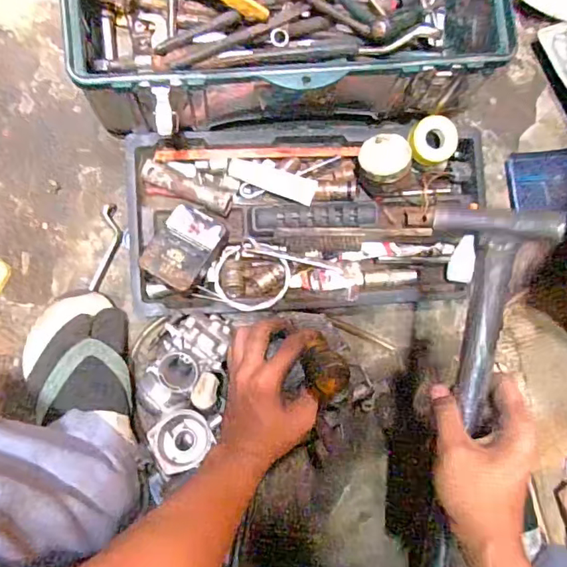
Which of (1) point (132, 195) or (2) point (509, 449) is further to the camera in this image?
(1) point (132, 195)

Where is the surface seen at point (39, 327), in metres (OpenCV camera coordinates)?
(-0.271, 0.049, 0.563)

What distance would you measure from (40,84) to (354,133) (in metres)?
0.38

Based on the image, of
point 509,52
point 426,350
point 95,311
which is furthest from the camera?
point 426,350

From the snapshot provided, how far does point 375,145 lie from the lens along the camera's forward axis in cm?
58.1

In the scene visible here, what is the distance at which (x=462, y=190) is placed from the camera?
63.3 centimetres

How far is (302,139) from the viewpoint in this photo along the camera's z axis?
610 mm

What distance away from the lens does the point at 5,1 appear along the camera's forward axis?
0.61m

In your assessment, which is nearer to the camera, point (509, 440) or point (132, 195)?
point (509, 440)

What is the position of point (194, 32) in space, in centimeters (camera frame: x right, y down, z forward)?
(-9.5, -27.1, 54.6)

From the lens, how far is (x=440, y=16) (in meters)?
0.65

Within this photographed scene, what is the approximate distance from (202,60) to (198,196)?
14.4 centimetres

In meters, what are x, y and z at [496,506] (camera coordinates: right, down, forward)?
(0.155, 0.162, 0.368)

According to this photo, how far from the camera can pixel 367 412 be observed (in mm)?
629

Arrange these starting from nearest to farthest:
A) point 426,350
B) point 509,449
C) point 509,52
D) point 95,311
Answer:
point 509,449
point 509,52
point 95,311
point 426,350

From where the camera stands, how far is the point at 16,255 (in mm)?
592

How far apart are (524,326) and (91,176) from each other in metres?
0.56

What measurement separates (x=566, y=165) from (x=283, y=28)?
397 millimetres

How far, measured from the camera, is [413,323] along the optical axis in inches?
25.28

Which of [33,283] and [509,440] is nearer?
[509,440]

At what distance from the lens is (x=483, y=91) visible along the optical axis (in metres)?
0.69

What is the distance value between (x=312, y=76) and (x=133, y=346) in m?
0.36

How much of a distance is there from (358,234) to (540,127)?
305 millimetres
